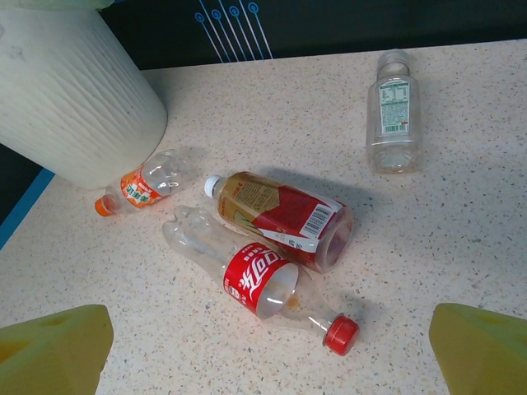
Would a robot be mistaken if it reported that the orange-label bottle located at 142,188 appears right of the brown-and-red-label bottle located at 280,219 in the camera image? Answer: Yes
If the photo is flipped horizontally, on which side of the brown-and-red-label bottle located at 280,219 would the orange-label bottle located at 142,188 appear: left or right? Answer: Right
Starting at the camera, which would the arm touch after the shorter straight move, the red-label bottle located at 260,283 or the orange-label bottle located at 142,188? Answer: The red-label bottle
